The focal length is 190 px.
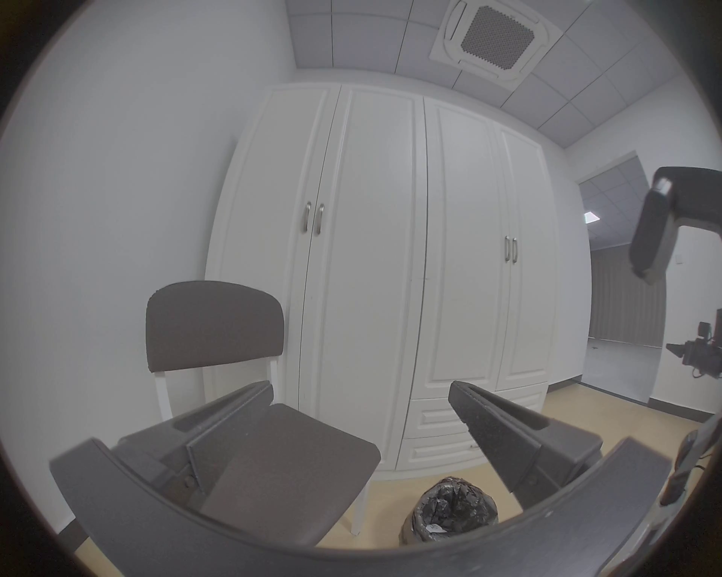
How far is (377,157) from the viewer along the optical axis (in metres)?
0.65

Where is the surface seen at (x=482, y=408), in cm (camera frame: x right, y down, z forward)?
(4.8, 4.7, 6.1)

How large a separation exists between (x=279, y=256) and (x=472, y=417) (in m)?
0.66

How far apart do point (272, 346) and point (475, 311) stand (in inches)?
28.24

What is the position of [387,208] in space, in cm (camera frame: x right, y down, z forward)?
(9.5, -28.3, 64.7)

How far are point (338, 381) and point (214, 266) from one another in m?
0.60

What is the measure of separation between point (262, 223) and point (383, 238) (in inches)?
16.71

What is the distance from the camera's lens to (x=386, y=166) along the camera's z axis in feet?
2.13

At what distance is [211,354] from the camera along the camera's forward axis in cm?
37.6

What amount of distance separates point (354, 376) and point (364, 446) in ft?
0.83

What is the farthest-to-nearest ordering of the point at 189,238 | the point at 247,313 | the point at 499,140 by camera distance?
1. the point at 499,140
2. the point at 189,238
3. the point at 247,313

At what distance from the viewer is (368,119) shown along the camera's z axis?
649mm

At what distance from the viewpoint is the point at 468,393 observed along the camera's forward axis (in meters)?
0.08

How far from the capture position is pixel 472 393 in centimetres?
7.4

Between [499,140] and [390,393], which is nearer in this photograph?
[390,393]

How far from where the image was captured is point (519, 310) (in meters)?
0.68

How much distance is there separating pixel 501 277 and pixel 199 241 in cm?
122.3

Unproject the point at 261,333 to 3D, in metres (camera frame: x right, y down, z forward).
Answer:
(-0.281, 0.127, 0.514)

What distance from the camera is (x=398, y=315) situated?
0.64 meters

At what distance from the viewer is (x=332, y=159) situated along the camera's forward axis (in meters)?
0.64

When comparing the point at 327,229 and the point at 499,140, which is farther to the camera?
the point at 499,140

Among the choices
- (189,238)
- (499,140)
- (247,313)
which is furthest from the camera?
(499,140)

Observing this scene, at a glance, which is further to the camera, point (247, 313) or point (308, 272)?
point (308, 272)
